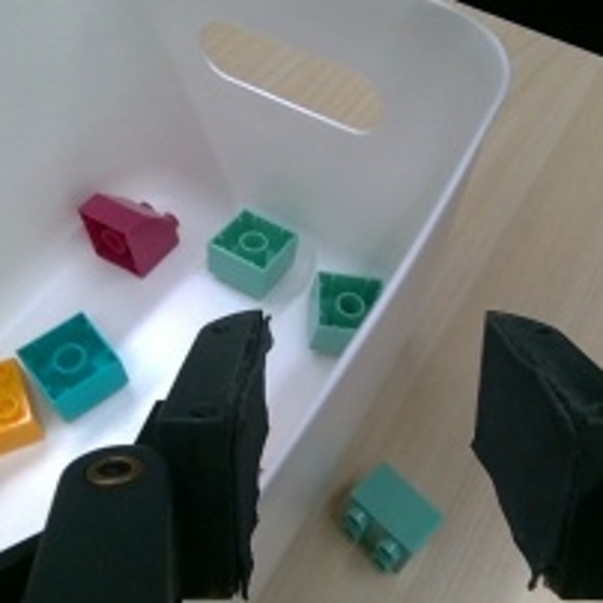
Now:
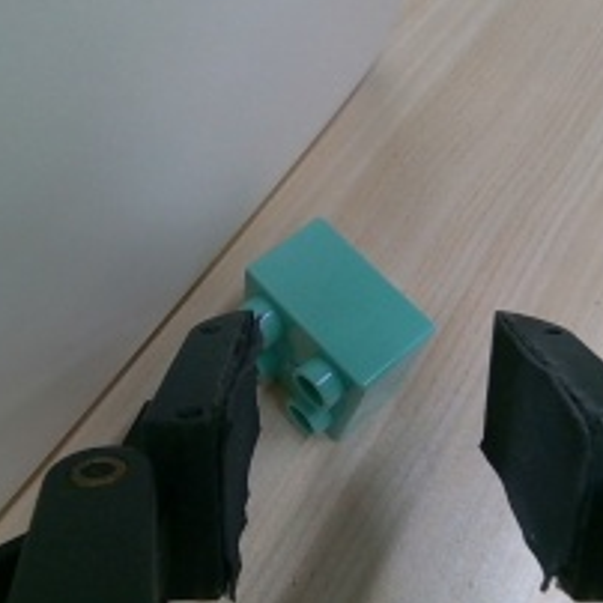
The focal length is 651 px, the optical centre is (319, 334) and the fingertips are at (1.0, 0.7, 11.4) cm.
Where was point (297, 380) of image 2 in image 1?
[376, 547]
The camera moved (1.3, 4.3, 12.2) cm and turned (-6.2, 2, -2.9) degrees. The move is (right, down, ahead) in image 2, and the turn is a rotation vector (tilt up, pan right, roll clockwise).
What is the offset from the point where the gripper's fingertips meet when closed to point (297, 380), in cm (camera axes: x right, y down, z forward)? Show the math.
In image 1: (376, 547)
Lens distortion: small
Without the rotation = (376, 547) rotated by (6.2, -2, 2.9) degrees = (343, 473)
Shift in y = 473 − 380 = 93 px
Pixels from centre = 473 − 334 = 139 px
Depth = (focal length × move down − pixels from centre × move ahead) / shift = (651 × 4.3 − 139 × 12.2) / 93 = (2799.3 − 1695.8) / 93 = 1103.5 / 93 = 11.9 cm
Right of the camera = (x − centre x) × depth / focal length = (297 − 319) × 11.9 / 651 = -0.4 cm
Down from the camera = (y − centre y) × depth / focal length = (380 − 334) × 11.9 / 651 = 0.8 cm
From the fingertips = (right, down, depth) − fingertips = (-0.4, 0.8, 11.9) − (1.0, 0.7, 11.4) = (-1.4, 0.1, 0.5) cm
Between the fingers? yes
